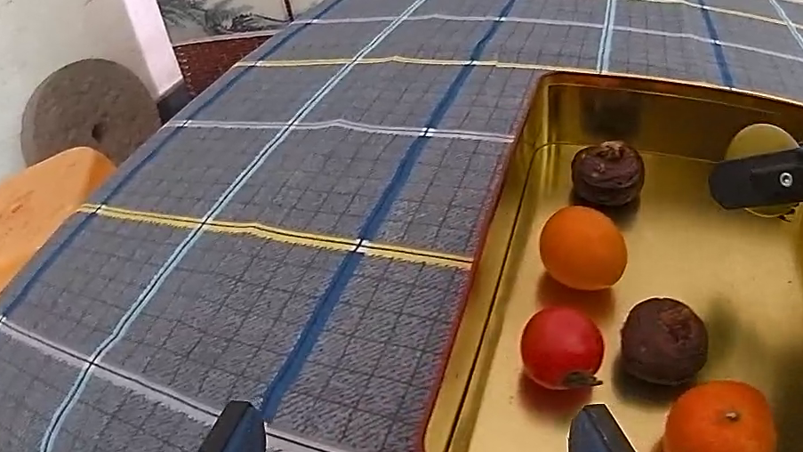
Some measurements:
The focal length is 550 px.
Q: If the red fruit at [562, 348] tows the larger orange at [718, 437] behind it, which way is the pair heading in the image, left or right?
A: Left.
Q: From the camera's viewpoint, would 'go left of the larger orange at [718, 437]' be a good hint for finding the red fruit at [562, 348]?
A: Yes.
